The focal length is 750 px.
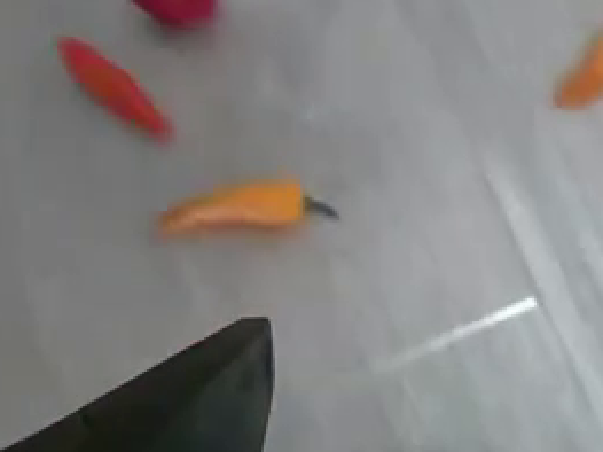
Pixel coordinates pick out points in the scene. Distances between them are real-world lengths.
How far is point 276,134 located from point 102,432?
22.8 cm

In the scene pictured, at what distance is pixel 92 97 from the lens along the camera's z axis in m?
0.311

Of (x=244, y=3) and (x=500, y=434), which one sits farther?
(x=244, y=3)

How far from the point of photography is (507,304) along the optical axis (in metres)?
0.260

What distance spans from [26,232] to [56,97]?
0.185 feet

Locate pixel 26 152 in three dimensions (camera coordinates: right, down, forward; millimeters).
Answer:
(-103, -28, 307)

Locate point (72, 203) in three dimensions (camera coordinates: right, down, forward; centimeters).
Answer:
(-8.4, -0.9, 29.7)

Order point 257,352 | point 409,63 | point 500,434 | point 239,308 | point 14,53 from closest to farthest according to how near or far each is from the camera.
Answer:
point 257,352
point 500,434
point 239,308
point 409,63
point 14,53

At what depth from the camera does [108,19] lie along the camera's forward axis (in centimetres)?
32.2

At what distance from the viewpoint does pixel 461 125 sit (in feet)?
0.936

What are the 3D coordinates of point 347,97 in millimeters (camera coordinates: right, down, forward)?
(19, -51, 296)

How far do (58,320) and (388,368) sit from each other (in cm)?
11.9

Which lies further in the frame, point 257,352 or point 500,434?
point 500,434

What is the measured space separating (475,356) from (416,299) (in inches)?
1.16

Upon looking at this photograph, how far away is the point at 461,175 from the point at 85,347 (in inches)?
5.86

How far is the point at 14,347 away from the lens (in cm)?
28.2

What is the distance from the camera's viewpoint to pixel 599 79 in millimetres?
274

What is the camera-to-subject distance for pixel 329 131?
29.2 cm

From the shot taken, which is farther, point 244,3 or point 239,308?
point 244,3

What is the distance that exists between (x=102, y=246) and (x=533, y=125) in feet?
0.554

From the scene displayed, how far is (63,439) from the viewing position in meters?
0.073

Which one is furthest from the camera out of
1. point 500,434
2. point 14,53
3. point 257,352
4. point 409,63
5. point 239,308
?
point 14,53

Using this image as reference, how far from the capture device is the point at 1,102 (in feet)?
1.036
